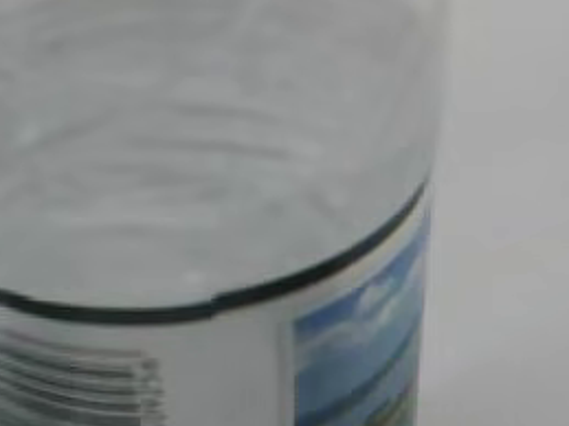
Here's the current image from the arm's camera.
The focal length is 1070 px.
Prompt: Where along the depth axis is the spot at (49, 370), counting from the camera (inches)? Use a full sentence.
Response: The depth of the spot at (49, 370) is 4.1 in.

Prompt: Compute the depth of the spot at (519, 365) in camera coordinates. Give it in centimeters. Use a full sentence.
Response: Relative to the camera, the spot at (519, 365) sits at a depth of 27.1 cm.

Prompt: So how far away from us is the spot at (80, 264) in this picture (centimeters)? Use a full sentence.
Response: Looking through the camera, the spot at (80, 264) is about 9.8 cm away.

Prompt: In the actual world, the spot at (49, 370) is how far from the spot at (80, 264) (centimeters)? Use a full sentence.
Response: In the real scene, the spot at (49, 370) and the spot at (80, 264) are separated by 1.3 cm, point to point.

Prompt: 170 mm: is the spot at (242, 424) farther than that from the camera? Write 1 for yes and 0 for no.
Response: 0

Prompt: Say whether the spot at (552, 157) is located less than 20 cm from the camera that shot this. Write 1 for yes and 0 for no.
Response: 0

